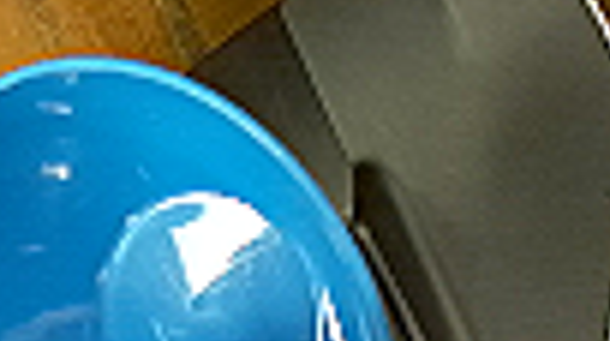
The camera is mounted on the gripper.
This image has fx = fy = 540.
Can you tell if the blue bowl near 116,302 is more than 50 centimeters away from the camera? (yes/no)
No
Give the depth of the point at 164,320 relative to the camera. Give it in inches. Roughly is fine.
Approximately 8 inches
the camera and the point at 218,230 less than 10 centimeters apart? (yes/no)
No
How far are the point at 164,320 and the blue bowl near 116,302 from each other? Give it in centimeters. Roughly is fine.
Approximately 2 centimeters
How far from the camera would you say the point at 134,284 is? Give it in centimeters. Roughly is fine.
Approximately 20 centimeters
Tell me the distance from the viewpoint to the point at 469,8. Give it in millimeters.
Approximately 427 millimeters
